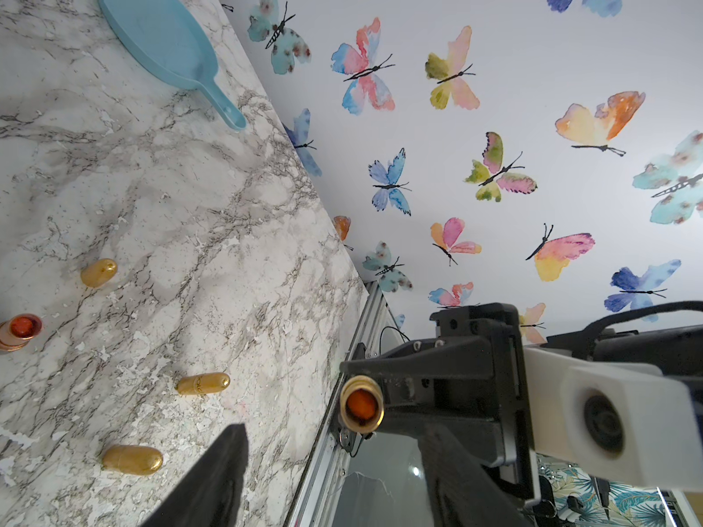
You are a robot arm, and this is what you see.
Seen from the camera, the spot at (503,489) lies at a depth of 15 centimeters.
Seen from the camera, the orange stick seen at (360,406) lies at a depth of 13 centimeters.
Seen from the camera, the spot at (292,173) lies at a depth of 60 centimeters.
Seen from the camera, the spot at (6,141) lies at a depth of 23 centimeters.
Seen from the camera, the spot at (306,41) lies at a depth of 60 centimeters.
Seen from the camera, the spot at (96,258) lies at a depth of 27 centimeters.
